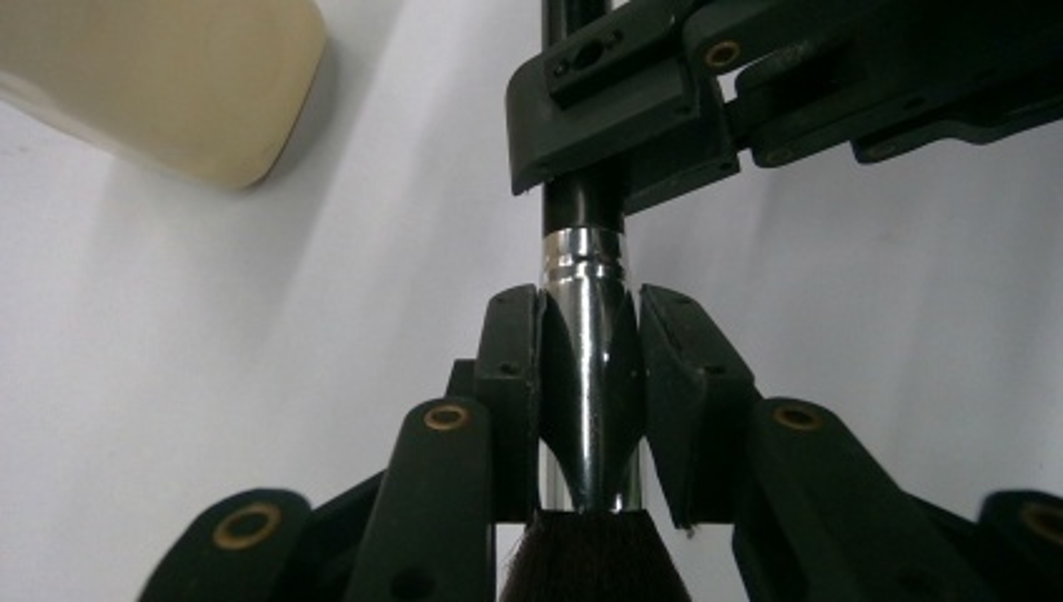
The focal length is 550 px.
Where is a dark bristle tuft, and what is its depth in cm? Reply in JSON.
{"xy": [592, 558], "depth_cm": 7.7}
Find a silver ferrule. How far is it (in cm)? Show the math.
Location: (592, 354)
Endpoints: (592, 229), (592, 510)
Size in pixels = 510 - 229 = 281 px
Real size: about 4.3 cm
Depth = focal length * real size / size in pixels = 550 * 4.3 / 281 = 8.4 cm
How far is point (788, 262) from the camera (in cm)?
17.9
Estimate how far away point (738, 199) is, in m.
0.184
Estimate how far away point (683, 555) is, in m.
0.171
